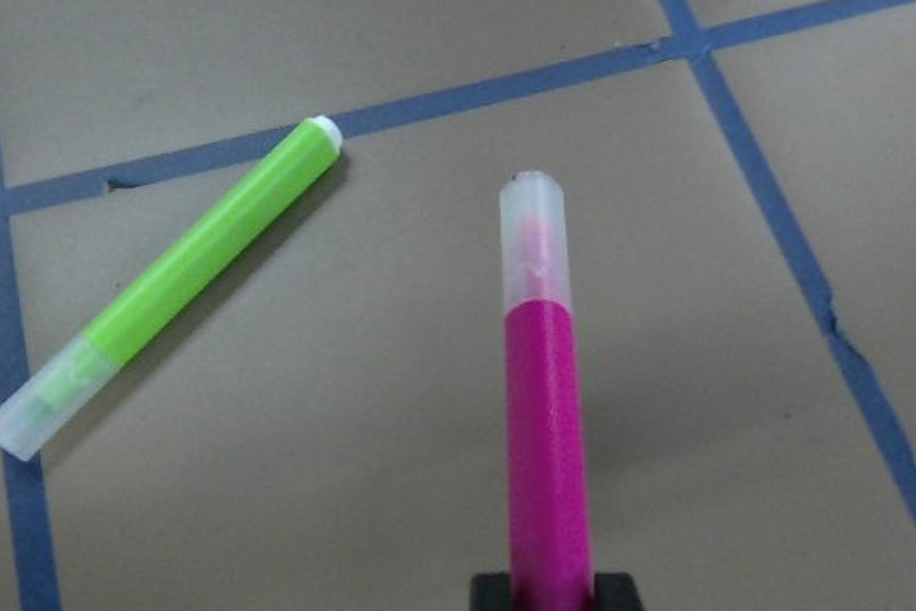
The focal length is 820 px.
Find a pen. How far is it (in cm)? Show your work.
Location: (138, 316)
Edge pixels: (0, 445), (332, 122)
Apparent size = sqrt((332 - 0)**2 + (445 - 122)**2) = 463 px
Physical size ~ 13.2 cm
Distance = focal length * physical size / apparent size = 820 * 13.2 / 463 = 23.4 cm
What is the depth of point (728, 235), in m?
0.27
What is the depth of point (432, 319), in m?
0.25
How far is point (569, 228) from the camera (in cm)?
26.4
